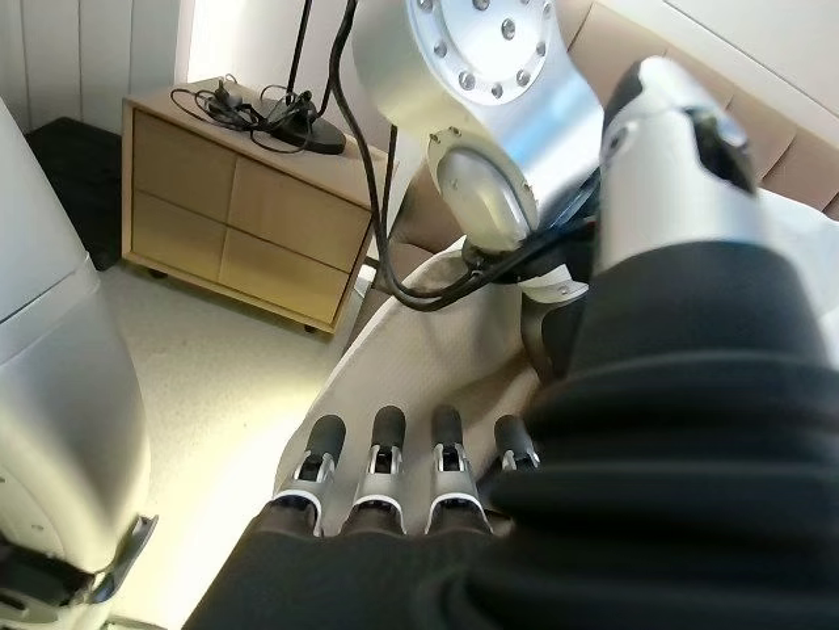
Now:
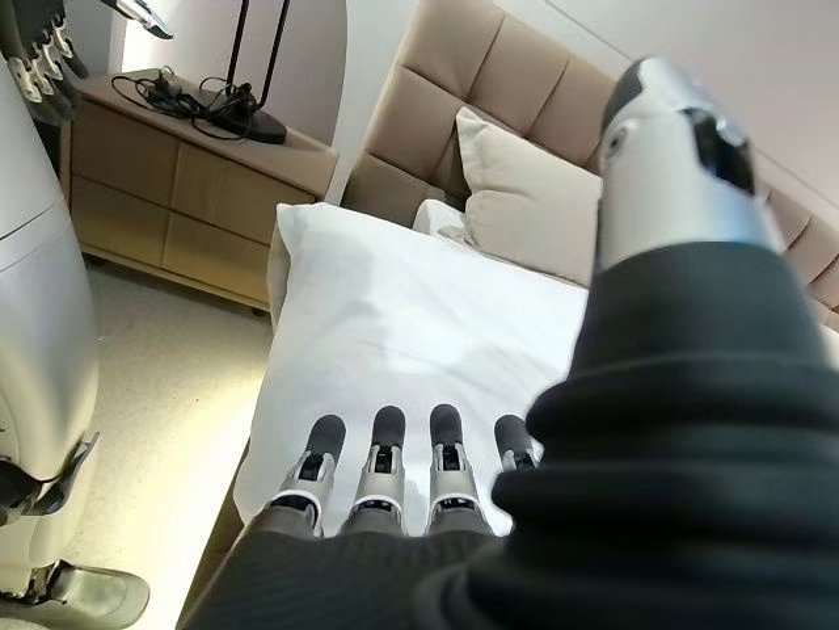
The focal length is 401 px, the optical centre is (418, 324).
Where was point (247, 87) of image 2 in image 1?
[307, 95]
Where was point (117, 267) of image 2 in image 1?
[176, 279]
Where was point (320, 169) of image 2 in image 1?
[378, 181]
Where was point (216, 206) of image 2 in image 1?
[272, 222]
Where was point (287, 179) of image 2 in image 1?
[343, 193]
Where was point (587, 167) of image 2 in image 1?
hidden
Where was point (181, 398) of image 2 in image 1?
[229, 423]
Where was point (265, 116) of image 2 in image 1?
[325, 124]
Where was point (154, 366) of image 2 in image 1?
[204, 387]
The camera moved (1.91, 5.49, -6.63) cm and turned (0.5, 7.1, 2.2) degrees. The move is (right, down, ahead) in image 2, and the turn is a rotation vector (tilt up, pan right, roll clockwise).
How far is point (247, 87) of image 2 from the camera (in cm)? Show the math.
Match in image 1: (307, 95)
Lens distortion: small
With the camera's turn undone = (307, 95) rotated by (-0.5, -7.1, -2.2) degrees = (243, 95)
Shift in y = 95 − 87 = 8 px, too small to triangulate
Depth by eye ≈ 85.2 cm
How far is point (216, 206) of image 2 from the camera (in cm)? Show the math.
Match in image 1: (272, 222)
Lens distortion: small
With the camera's turn undone = (272, 222) rotated by (-0.5, -7.1, -2.2) degrees = (209, 227)
Shift in y = 227 − 206 = 21 px
Pixels from centre = 227 − 324 = -97 px
Depth = (focal length × move down − pixels from centre × move ahead) ÷ shift = (401 × 5.49 − (-97) × (-6.63)) ÷ 21 = (2201.49 − 643.11) ÷ 21 = 1558.38 ÷ 21 = 74.2 cm
